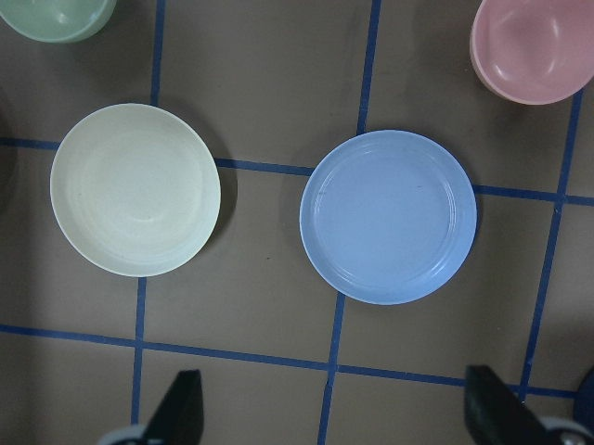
TCP aim correction toward the blue plate near (388, 212) (centimeters): right: 9, then up: 4
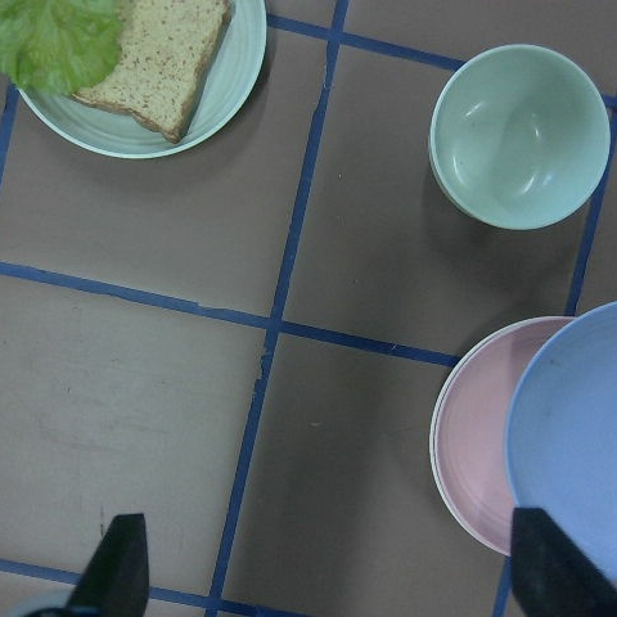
TCP aim correction toward the cream plate near (108, 134) (centimeters): left: 15, then up: 16
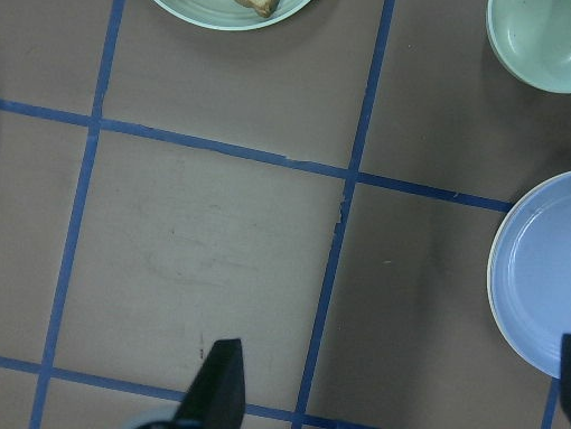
TCP aim correction toward the cream plate near (202, 8) (centimeters): left: 15, then up: 16
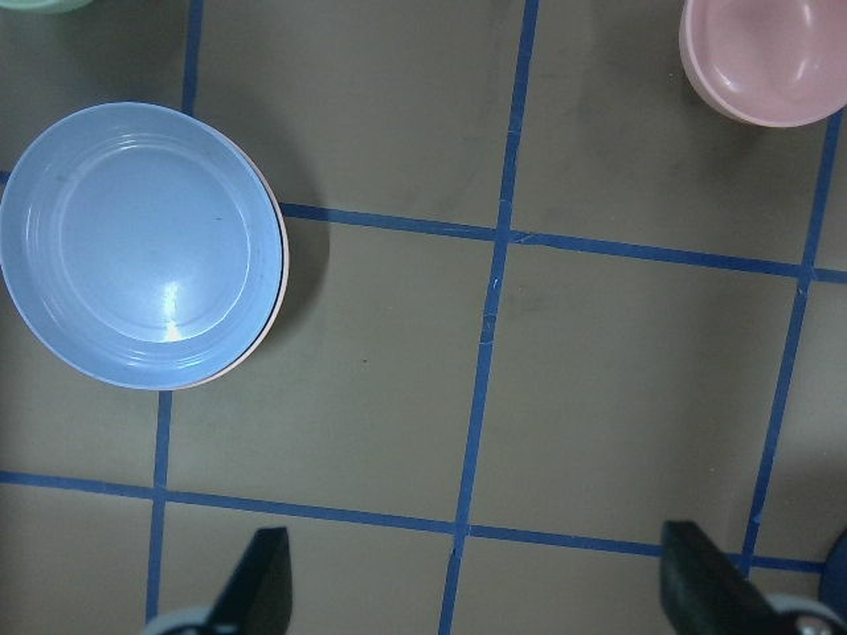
TCP aim correction toward the blue plate near (146, 258) (centimeters): left: 23, then up: 7
